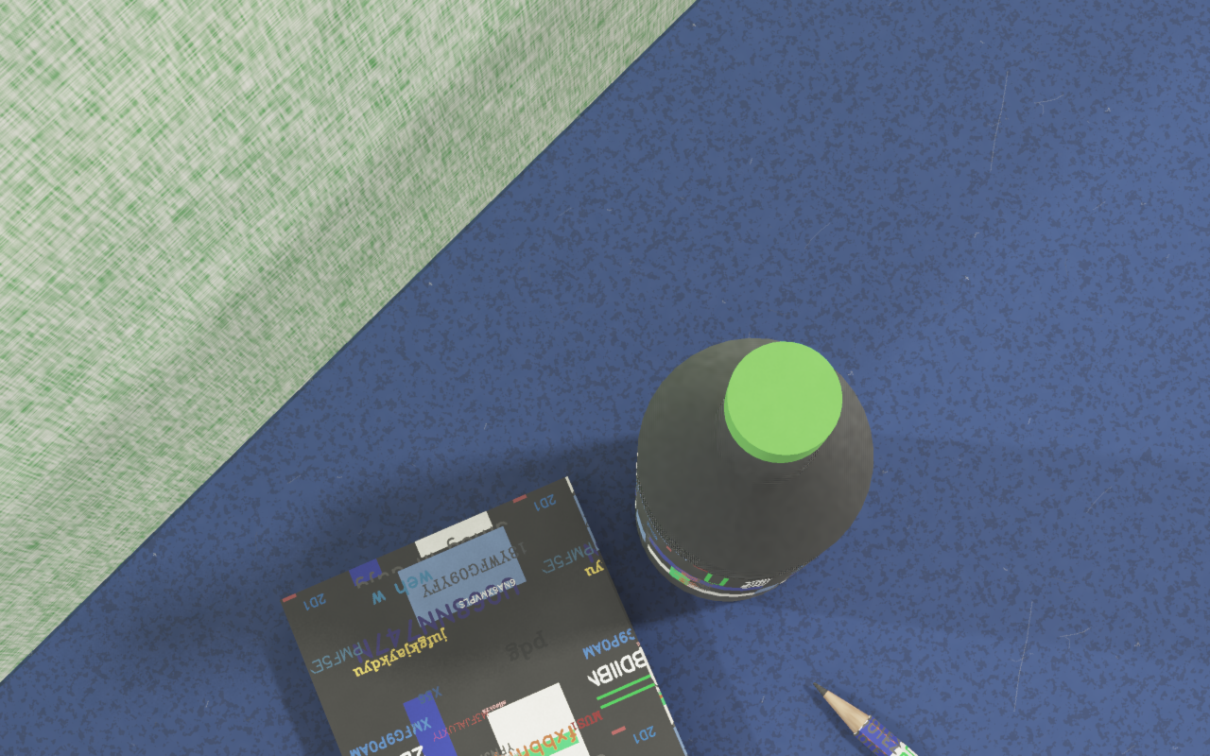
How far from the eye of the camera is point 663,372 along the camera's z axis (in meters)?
0.797

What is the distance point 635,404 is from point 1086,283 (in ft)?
0.654

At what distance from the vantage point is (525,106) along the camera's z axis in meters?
1.312

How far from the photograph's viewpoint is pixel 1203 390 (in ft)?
2.602

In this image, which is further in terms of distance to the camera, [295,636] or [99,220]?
[99,220]

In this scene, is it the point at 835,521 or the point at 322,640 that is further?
the point at 322,640

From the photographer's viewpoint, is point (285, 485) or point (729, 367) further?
point (285, 485)

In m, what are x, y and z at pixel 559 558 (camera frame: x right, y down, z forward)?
(-0.019, 0.073, 0.762)

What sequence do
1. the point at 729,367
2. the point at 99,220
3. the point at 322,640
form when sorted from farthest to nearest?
the point at 99,220, the point at 322,640, the point at 729,367

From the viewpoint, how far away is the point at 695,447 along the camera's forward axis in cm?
56.5

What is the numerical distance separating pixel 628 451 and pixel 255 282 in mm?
426

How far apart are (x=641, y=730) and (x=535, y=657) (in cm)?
5.1

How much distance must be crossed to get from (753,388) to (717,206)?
32.8 centimetres

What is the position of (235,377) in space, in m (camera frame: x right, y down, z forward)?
(-0.248, 0.000, 1.262)

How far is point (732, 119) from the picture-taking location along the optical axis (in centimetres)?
81.6

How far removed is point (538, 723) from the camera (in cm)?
75.1

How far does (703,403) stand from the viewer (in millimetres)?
567

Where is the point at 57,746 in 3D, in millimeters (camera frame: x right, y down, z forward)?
(-226, 152, 774)

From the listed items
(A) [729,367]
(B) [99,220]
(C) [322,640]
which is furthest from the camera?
(B) [99,220]

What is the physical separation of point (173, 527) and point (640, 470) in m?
0.270

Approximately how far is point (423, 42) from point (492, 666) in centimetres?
43.3

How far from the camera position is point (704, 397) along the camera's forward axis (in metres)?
0.569

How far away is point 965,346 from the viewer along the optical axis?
2.617 ft
